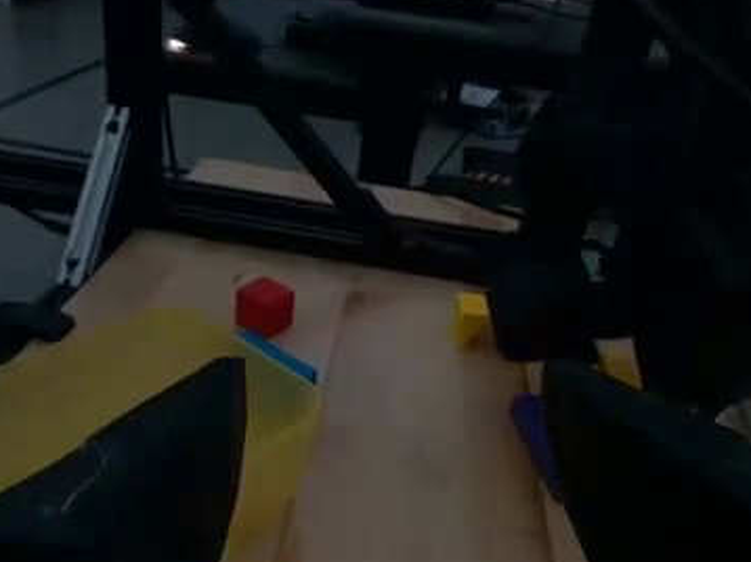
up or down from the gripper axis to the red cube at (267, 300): down
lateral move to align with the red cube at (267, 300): 6 cm left
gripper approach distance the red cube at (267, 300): 34 cm
